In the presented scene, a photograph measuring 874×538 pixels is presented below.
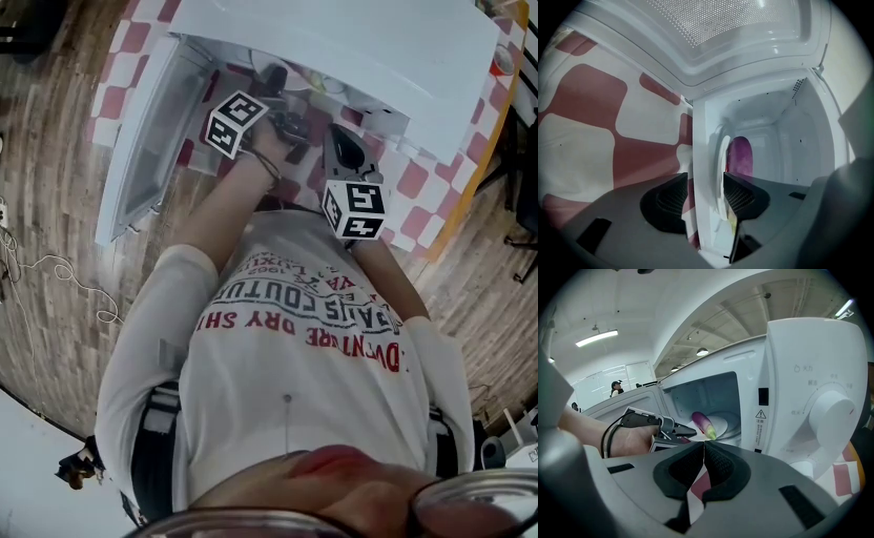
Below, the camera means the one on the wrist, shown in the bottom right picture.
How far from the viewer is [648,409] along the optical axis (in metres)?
0.263

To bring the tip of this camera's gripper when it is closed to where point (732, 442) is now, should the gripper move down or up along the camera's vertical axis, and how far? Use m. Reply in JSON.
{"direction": "down", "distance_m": 0.056}

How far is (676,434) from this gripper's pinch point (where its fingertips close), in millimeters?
89

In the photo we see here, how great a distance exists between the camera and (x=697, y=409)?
0.446 metres

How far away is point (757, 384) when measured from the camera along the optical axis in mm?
85

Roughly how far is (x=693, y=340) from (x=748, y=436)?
4.480 meters

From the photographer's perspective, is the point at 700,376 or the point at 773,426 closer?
the point at 773,426

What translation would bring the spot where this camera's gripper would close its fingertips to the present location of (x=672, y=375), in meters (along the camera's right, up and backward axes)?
(-0.083, 0.124, -0.092)

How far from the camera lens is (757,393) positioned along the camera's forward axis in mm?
88

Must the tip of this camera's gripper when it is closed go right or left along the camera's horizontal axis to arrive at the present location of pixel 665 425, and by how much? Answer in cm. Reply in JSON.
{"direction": "left", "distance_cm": 6.8}

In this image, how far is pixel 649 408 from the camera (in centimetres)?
26.5

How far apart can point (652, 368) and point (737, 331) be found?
13.948ft

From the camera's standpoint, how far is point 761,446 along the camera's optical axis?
0.104m

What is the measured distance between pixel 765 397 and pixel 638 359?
3881 mm

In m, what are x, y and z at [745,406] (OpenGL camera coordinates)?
(0.057, -0.007, -0.105)

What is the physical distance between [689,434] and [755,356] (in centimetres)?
20.1

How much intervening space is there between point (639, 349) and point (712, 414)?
153.44 inches

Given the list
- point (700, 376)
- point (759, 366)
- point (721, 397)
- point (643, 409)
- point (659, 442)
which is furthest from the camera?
point (721, 397)

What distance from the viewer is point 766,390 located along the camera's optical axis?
0.264 feet

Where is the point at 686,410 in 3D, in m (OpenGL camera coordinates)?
(-0.093, -0.047, -0.391)

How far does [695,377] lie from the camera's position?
0.484 feet

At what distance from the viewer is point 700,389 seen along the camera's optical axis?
453 millimetres

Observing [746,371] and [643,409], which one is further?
[643,409]

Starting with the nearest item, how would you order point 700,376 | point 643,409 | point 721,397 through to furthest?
point 700,376 → point 643,409 → point 721,397

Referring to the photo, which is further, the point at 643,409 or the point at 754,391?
the point at 643,409

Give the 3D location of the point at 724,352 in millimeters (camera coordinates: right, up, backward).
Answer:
(26, 67, -95)

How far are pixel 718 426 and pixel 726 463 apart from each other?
0.721 feet
